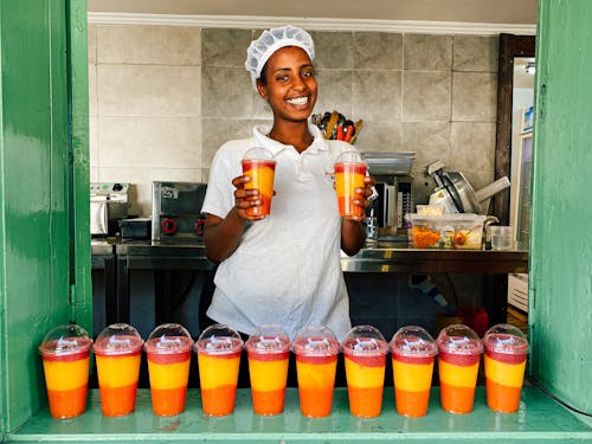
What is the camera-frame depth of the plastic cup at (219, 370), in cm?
109.4
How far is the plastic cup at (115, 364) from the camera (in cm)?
108.5
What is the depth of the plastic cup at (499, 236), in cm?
368.8
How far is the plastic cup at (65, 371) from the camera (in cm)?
109.1
